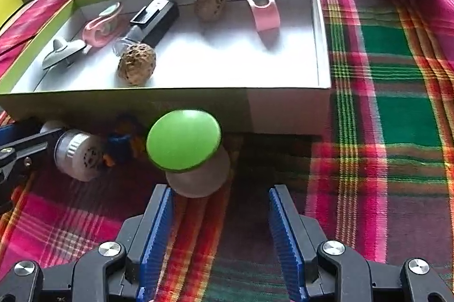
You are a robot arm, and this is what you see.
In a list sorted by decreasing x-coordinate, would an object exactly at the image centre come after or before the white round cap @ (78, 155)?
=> before
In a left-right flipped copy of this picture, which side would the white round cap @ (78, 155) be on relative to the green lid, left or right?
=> right
